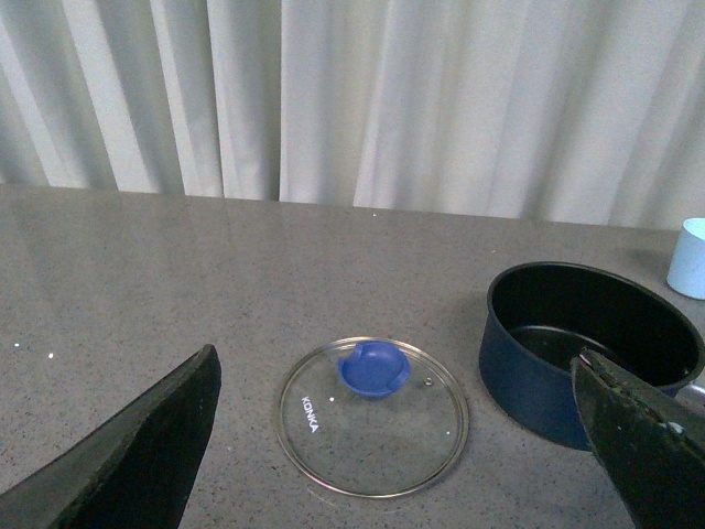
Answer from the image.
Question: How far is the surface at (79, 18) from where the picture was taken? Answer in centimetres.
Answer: 61.9cm.

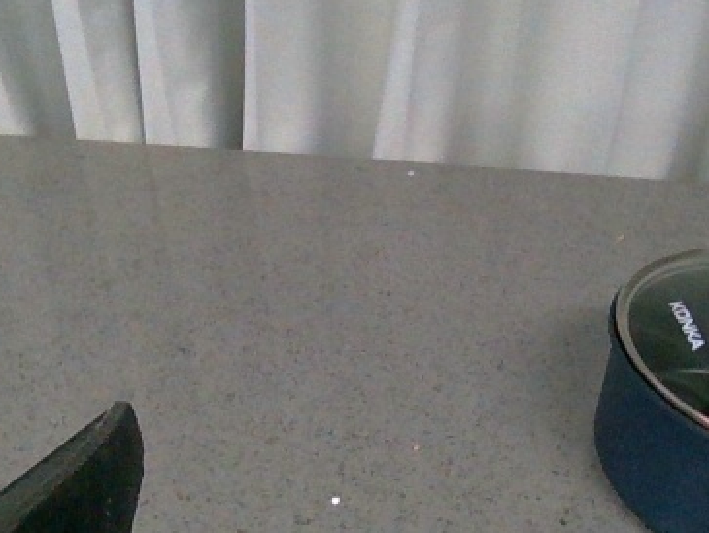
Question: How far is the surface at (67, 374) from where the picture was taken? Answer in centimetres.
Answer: 48.5cm.

